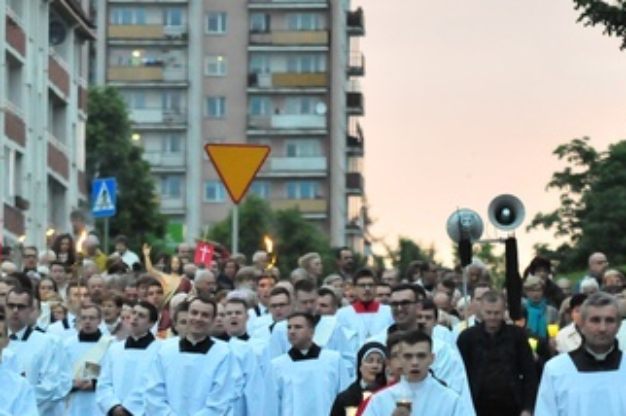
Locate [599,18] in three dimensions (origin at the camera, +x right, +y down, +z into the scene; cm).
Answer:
(595, -394, 6339)

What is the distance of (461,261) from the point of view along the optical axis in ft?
92.4

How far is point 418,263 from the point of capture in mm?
29208

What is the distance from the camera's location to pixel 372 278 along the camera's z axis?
83.6 feet

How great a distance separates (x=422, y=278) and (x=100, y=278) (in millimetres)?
3481

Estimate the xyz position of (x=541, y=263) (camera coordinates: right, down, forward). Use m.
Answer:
(2.07, 0.50, 27.59)

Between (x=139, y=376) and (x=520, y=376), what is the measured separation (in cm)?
292

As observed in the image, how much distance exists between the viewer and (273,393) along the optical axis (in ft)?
72.7

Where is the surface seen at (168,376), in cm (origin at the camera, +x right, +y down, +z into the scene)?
(-103, 120, 2152)

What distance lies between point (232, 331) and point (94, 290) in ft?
14.1

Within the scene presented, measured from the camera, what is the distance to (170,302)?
90.5 ft

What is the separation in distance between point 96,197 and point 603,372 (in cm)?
2902

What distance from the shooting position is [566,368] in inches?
611

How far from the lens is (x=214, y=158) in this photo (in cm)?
2784

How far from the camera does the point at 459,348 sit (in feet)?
76.5

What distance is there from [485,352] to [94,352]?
13.7 ft

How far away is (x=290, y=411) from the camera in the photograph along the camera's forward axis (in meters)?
21.3
